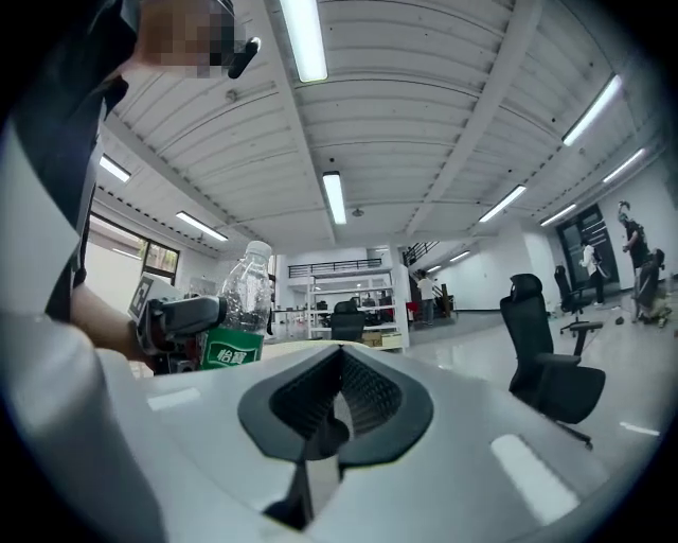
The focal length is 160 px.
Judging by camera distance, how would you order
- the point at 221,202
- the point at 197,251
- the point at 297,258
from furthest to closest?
the point at 297,258 > the point at 197,251 > the point at 221,202

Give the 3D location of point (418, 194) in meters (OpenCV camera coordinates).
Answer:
(1.362, -1.332, 2.587)

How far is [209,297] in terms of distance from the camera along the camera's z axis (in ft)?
0.355

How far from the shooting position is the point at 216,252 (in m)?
4.342

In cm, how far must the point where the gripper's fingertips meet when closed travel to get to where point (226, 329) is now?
9.9

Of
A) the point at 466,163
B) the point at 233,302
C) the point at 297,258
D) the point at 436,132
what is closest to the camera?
the point at 233,302

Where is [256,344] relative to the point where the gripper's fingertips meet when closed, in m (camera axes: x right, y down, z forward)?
(-0.081, 0.024, 0.035)

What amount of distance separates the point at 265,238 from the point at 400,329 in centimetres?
399.8

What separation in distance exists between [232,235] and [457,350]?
5.619m

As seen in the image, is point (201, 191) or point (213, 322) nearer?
point (213, 322)

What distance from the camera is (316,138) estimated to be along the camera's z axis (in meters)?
1.499

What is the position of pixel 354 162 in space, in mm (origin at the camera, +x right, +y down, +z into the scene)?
(143, -1402, 1899)

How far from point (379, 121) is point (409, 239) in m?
3.095

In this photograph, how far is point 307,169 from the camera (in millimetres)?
1726

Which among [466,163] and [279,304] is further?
[279,304]

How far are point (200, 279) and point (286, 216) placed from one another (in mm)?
2892

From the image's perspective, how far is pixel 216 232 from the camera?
2.596m

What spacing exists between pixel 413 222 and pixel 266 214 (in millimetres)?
3169

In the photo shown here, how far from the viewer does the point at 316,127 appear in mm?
1368

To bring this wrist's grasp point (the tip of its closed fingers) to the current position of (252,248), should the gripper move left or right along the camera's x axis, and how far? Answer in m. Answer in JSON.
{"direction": "left", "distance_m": 0.101}

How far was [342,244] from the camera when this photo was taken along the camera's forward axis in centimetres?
417.1

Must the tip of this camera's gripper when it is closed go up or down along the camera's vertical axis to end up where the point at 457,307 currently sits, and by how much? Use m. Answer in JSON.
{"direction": "down", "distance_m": 1.453}

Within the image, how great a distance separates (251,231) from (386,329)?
3933 millimetres

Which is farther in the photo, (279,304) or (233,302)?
(279,304)

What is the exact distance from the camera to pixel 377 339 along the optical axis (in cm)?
311.4

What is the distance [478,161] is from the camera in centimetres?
168.6

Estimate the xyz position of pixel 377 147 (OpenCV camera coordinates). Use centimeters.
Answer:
(41.9, -148.2, 167.6)
